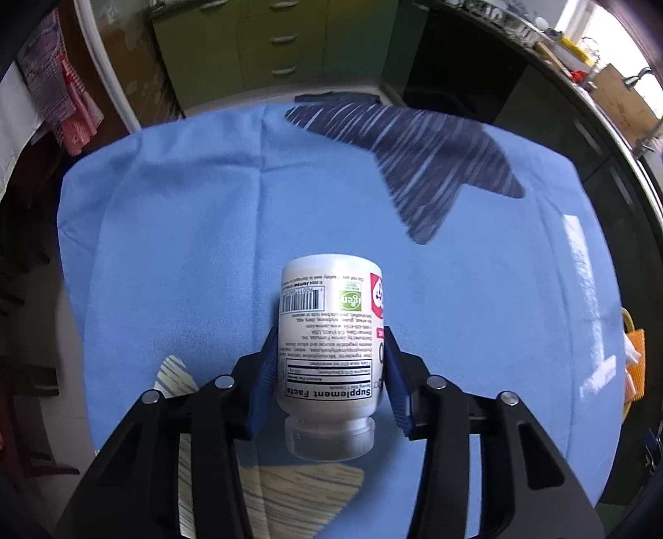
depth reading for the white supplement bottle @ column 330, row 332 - 9.2 cm.
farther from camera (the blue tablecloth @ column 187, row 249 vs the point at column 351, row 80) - The point at column 351, row 80.
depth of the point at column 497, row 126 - 70.8 cm.
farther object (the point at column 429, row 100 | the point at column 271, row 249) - The point at column 429, row 100.
